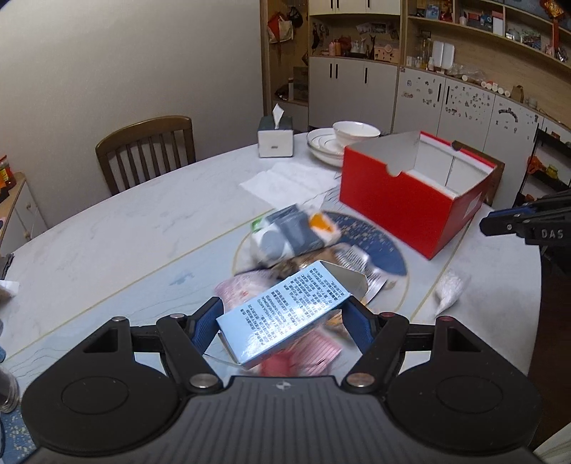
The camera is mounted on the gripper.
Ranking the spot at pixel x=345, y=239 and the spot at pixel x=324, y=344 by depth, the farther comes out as the spot at pixel x=345, y=239.
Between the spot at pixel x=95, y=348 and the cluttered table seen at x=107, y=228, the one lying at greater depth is the cluttered table seen at x=107, y=228.
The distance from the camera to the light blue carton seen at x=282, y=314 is 5.2 inches.
